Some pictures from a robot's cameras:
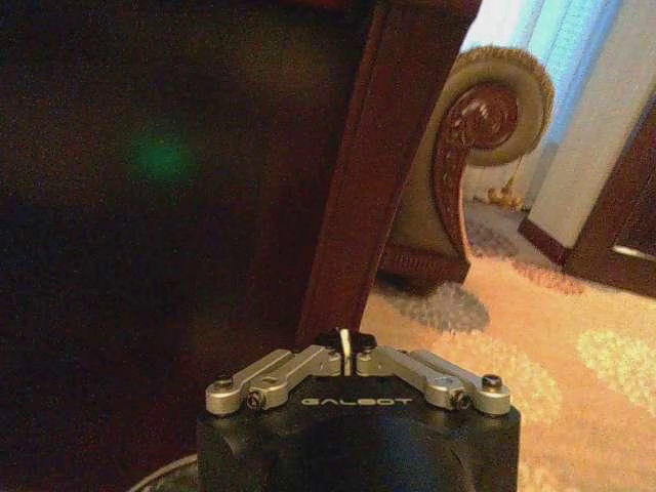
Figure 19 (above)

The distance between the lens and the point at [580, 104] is one hundred ninety-three centimetres.
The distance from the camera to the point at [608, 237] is one hundred seventy-four centimetres.
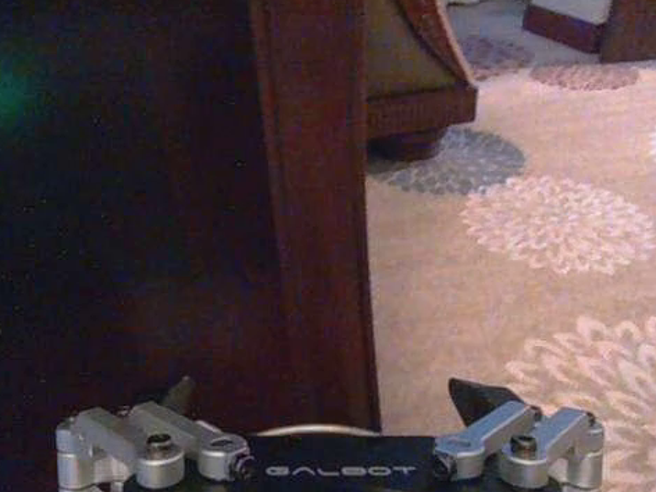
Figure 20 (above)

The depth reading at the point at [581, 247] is ninety-eight centimetres.
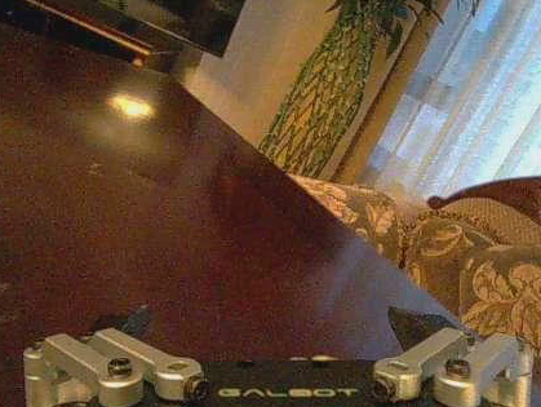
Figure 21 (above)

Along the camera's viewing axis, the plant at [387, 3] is one hundred eighty-seven centimetres out.
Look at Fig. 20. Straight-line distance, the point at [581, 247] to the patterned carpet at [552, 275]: eleven centimetres.
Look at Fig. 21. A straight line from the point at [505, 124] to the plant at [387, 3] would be seventy-eight centimetres long.
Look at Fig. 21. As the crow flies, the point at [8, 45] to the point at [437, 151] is two hundred seventeen centimetres.
